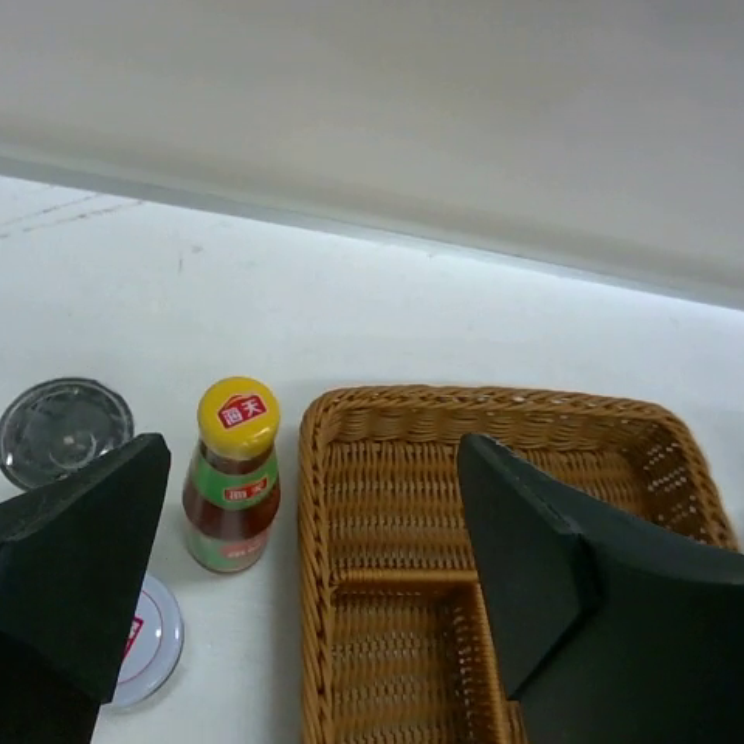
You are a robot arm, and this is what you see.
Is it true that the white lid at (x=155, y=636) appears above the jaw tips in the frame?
No
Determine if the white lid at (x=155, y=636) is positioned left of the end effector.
Yes
